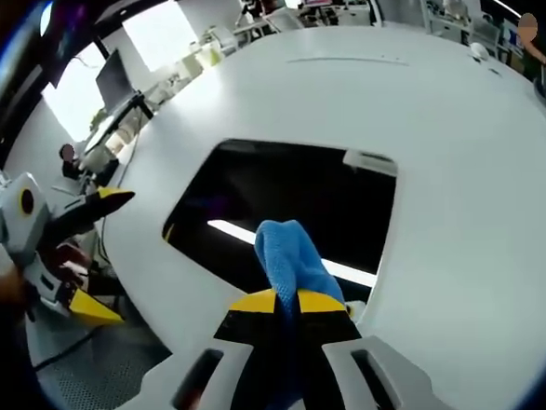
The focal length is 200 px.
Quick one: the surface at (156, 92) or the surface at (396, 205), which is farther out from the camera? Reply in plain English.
Of the surface at (396, 205) and the surface at (156, 92), the camera is farther from the surface at (156, 92).

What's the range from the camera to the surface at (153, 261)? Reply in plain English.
The range from the camera to the surface at (153, 261) is 20.3 centimeters.

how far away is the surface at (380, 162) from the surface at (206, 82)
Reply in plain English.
The surface at (206, 82) and the surface at (380, 162) are 61.5 centimeters apart.

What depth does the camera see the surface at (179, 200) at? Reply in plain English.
The z-distance from the camera to the surface at (179, 200) is 23.5 centimeters.

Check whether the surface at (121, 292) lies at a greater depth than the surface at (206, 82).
no

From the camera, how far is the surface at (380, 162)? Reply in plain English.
The surface at (380, 162) sits 16.5 centimeters from the camera.

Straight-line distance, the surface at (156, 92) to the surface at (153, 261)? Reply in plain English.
The surface at (156, 92) and the surface at (153, 261) are 511.8 centimeters apart.

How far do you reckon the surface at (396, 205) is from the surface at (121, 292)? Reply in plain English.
The distance of the surface at (396, 205) from the surface at (121, 292) is about 34.9 centimeters.

